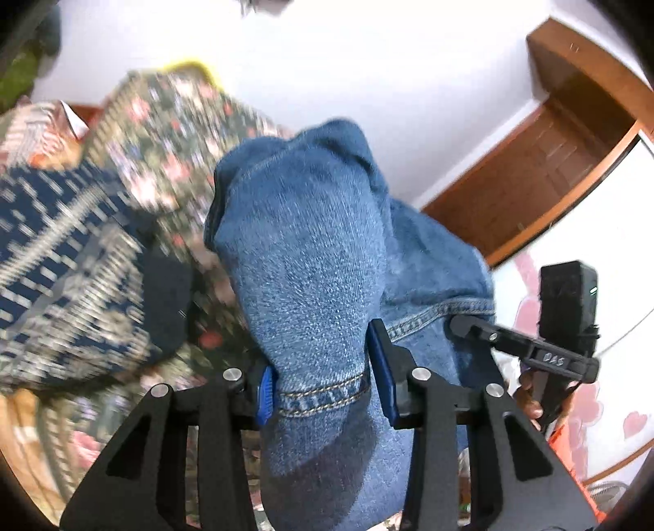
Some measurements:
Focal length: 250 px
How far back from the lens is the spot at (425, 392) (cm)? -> 6.5cm
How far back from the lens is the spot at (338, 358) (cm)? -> 8.8cm
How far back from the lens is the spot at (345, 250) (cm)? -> 10.0cm
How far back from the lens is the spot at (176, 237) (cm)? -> 30.2cm
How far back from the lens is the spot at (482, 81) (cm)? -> 114.4cm
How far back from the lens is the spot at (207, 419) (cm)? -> 5.3cm
